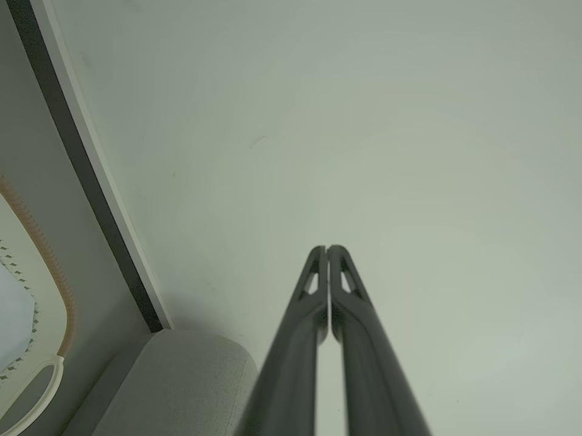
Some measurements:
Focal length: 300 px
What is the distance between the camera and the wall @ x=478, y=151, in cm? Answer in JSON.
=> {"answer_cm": 50.0}
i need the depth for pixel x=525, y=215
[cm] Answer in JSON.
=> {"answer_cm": 54.6}
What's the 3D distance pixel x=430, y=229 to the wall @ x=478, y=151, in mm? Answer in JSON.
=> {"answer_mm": 176}
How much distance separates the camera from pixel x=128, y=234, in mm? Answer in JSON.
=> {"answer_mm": 678}
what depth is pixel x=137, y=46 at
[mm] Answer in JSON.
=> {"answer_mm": 491}
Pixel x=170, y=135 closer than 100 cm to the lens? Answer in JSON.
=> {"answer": true}
